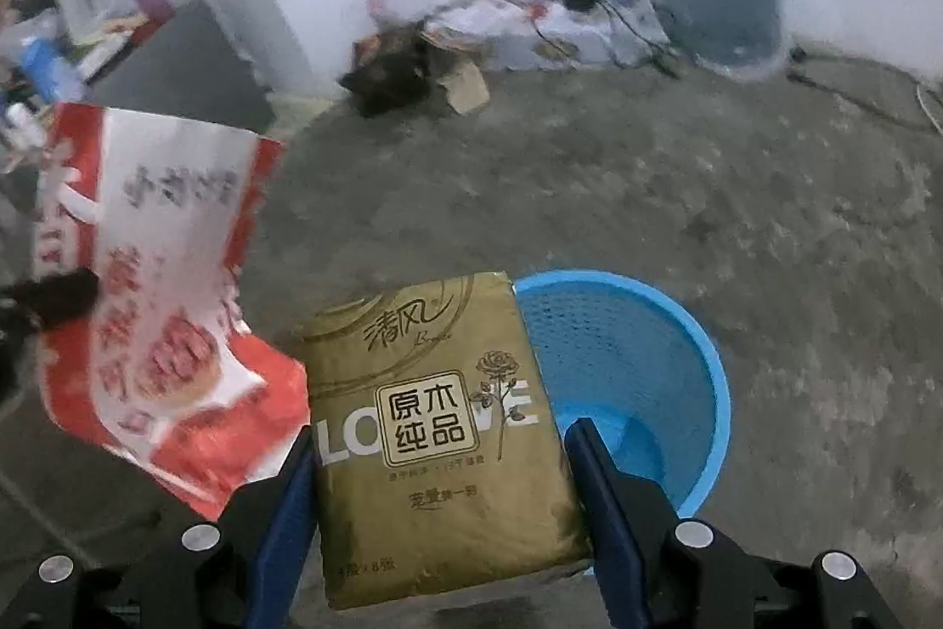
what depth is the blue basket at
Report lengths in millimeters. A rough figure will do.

508

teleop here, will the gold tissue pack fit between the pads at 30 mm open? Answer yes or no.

No

